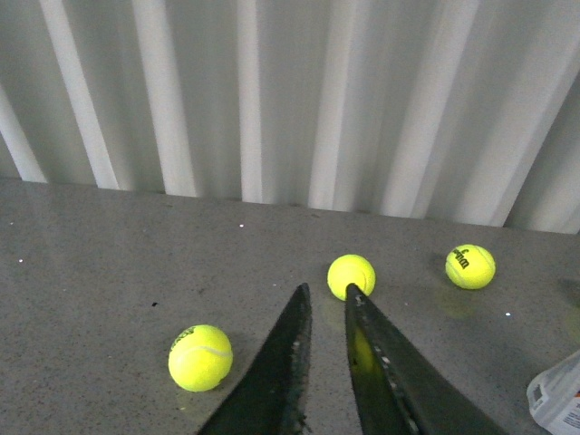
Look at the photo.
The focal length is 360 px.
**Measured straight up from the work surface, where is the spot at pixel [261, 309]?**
0 millimeters.

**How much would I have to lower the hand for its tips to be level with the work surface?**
307 millimeters.

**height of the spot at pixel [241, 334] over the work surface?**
0 millimeters.

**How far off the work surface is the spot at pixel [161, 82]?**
227 millimeters.

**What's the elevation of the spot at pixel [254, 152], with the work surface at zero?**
113 millimeters.

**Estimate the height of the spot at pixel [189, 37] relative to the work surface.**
298 millimeters.

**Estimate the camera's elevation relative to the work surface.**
380 millimeters.

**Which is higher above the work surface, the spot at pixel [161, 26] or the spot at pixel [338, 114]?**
The spot at pixel [161, 26].

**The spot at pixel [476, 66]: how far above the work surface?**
292 millimeters.

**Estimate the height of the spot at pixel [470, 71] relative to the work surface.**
286 millimeters.

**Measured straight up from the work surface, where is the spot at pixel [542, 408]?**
25 millimeters.

